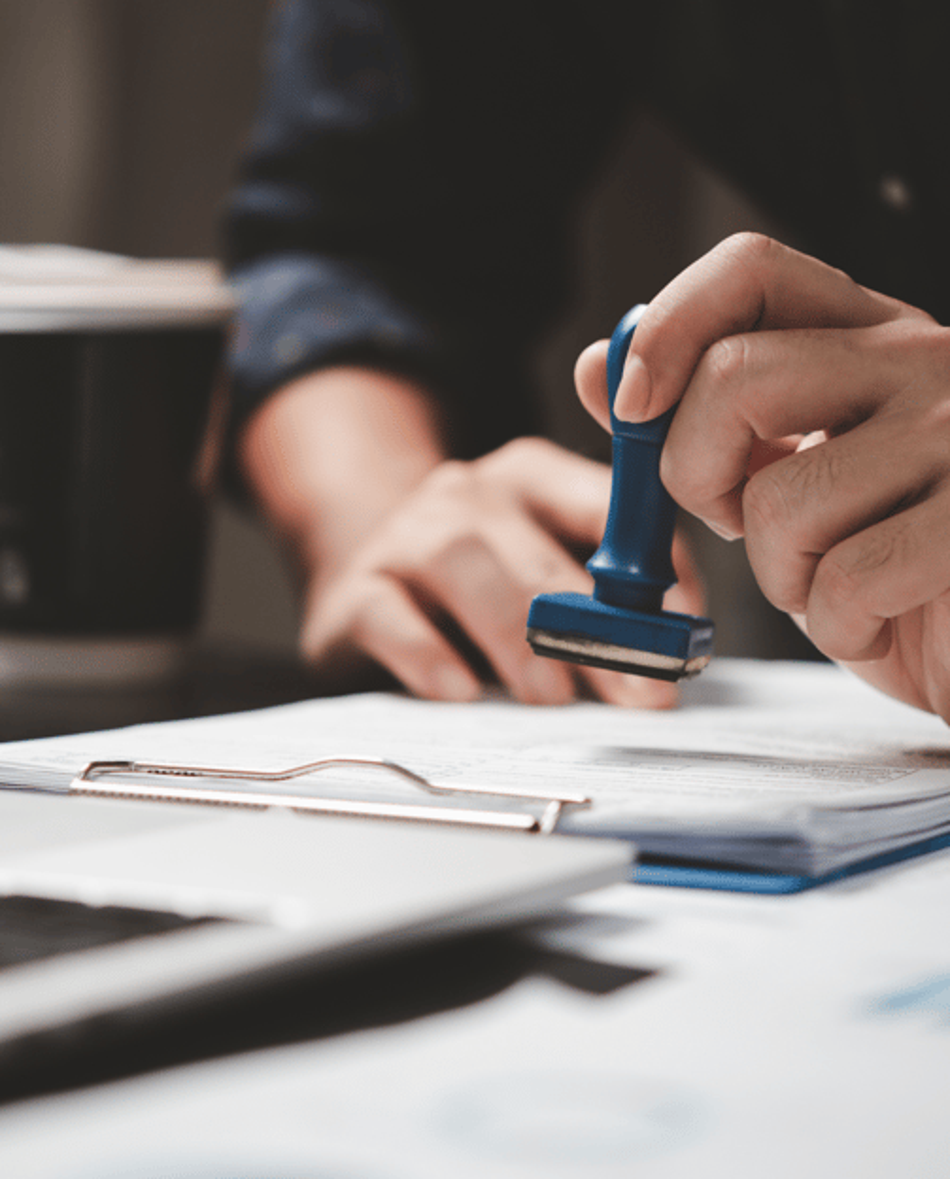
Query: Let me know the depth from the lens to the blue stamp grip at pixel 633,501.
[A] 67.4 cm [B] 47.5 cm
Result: B
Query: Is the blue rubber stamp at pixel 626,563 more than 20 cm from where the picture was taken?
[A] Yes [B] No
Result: A
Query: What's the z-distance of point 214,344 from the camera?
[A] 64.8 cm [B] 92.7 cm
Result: A
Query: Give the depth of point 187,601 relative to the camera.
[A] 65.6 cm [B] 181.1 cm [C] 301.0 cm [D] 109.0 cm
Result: A
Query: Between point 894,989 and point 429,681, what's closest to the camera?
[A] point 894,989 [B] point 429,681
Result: A
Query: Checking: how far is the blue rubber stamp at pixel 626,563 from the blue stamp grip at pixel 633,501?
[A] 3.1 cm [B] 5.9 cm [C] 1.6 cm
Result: C
